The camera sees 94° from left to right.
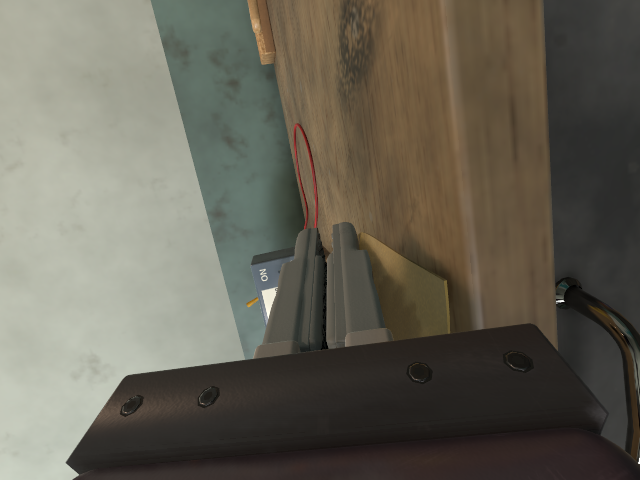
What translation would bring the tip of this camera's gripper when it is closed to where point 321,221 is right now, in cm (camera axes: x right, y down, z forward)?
(-0.3, -3.3, 30.1)

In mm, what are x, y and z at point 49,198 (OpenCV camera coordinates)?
(-574, -88, 628)

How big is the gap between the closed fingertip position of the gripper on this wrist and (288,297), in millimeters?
57

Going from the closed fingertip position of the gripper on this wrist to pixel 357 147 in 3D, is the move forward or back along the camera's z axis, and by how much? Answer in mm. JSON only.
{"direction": "forward", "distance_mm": 54}

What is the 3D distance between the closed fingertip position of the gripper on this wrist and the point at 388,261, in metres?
0.06

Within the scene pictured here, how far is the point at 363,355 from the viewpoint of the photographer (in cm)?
6.3

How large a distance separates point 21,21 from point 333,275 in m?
0.86

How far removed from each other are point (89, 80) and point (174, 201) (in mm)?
286

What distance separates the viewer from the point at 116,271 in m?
0.67

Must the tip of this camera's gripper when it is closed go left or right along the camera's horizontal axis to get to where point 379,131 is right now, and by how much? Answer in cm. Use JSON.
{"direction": "right", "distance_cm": 2.8}

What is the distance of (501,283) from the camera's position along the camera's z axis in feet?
0.37

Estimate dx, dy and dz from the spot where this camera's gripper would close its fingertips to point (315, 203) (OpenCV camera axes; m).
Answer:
(-0.012, -0.060, 0.292)

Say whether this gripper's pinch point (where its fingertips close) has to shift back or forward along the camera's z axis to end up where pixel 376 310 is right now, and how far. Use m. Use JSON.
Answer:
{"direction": "back", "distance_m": 0.066}

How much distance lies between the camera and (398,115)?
0.455 ft

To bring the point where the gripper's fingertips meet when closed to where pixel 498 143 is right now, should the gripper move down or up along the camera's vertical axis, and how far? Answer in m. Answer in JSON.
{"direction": "up", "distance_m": 0.039}

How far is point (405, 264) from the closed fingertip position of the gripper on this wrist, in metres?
0.04

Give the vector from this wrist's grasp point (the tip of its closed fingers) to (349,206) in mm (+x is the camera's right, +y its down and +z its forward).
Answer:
(21, -35, 112)

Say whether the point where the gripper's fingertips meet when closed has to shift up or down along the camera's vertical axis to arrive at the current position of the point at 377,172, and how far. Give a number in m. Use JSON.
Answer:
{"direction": "up", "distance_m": 0.046}

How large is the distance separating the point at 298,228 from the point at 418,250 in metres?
0.58

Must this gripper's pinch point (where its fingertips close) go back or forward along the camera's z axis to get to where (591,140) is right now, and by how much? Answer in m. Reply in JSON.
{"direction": "forward", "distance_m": 0.020}
